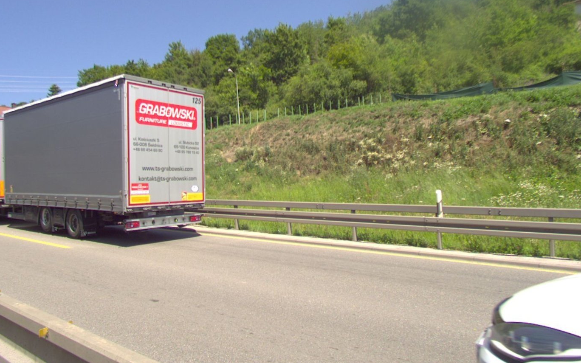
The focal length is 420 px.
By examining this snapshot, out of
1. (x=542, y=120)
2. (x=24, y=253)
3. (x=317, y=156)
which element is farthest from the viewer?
(x=317, y=156)

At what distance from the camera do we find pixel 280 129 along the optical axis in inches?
1171

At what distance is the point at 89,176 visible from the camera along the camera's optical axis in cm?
1053

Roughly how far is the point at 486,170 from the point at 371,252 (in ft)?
41.4

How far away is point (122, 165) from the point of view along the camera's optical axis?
959 cm

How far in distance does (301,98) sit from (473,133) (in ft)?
80.4

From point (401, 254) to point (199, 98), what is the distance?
18.4 feet

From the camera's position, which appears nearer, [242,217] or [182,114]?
[182,114]

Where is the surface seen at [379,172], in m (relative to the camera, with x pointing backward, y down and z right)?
(-22.14, -0.47, 4.48)

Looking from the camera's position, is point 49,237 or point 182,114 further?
point 49,237

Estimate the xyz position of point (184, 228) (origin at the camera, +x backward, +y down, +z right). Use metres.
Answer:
(-9.70, 1.06, -2.48)

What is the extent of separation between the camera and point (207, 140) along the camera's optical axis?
10089mm

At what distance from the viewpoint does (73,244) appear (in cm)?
1032

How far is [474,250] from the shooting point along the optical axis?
9.15 meters

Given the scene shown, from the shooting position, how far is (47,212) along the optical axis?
12.1m

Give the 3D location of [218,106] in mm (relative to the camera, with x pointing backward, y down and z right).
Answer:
(-10408, -1818, -1808)

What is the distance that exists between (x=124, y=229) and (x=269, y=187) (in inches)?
552

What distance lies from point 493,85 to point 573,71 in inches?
301

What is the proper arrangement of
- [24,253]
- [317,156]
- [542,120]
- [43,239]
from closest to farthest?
[24,253], [43,239], [542,120], [317,156]

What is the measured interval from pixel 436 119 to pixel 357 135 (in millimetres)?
4394

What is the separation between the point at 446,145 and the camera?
22145mm

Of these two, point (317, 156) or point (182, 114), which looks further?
point (317, 156)

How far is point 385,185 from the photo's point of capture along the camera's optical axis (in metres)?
19.8
